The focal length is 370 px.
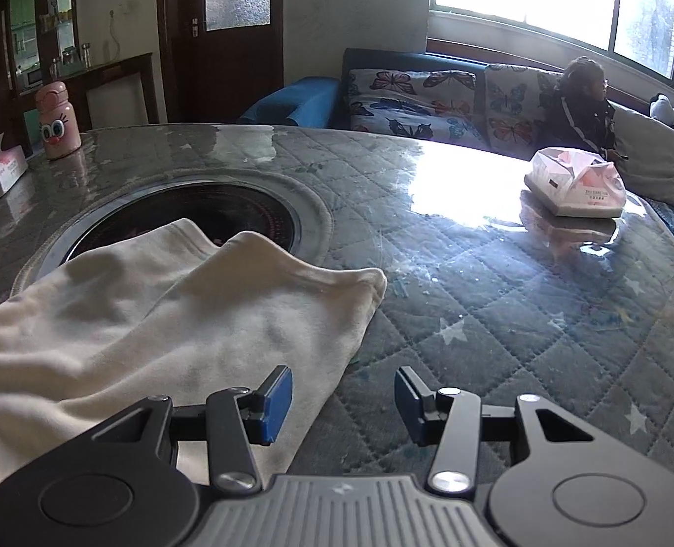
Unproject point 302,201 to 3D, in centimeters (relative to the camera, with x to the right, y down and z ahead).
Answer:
(-3.3, -7.1, 35.5)

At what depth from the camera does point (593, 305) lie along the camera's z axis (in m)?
0.242

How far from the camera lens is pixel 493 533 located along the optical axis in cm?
4.1

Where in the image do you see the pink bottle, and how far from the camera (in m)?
[54,120], 0.485 m

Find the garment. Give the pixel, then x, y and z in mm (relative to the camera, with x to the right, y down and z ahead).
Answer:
(170, 324), at (-106, 32, 214)

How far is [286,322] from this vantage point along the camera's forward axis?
0.221 meters

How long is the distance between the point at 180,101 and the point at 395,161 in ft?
7.447

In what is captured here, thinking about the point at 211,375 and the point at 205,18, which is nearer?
the point at 211,375

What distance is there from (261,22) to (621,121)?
2.140 meters

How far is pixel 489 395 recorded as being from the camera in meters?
0.185

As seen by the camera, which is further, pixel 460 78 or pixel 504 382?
pixel 460 78

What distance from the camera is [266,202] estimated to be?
14.00 inches

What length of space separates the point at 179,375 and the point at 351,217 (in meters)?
0.208

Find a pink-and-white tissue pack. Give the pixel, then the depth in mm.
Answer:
[575,187], 335 mm

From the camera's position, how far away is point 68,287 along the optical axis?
0.242 meters

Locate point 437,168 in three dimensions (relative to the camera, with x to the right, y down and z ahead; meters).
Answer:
(0.124, -0.132, 0.432)

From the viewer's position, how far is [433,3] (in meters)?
1.879

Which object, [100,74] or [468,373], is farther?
[100,74]

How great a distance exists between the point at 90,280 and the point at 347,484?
276 millimetres

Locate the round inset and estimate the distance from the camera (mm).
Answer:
(205, 211), 345 mm

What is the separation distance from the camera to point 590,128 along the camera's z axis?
1.238 m
